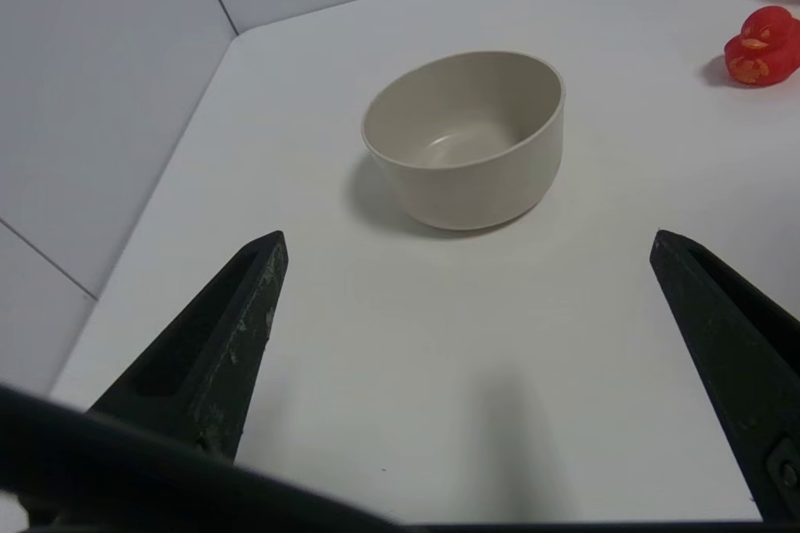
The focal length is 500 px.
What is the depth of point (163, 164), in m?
0.418
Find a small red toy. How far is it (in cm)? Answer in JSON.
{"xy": [768, 50], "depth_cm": 29.1}
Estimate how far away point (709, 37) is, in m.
0.354
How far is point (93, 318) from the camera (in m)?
0.315
